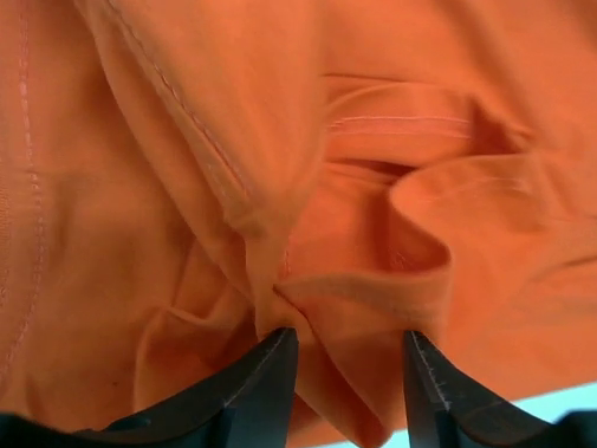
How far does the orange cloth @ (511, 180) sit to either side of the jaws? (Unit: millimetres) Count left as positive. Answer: -68
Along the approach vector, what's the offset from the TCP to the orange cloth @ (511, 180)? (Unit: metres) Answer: 0.082
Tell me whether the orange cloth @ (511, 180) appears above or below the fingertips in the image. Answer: above
